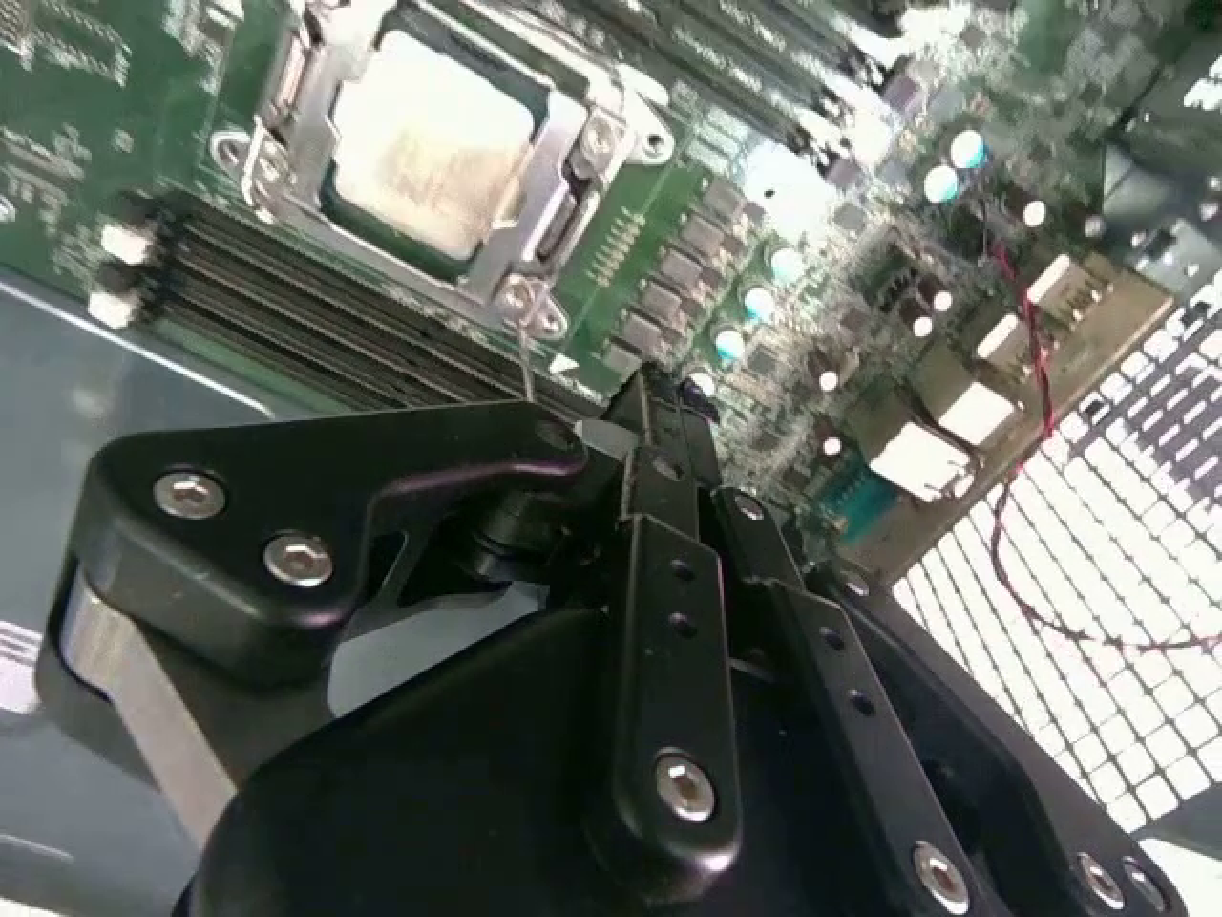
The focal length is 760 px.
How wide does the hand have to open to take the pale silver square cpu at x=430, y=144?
about 1.8 inches
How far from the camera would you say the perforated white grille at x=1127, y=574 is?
about 6.0 inches
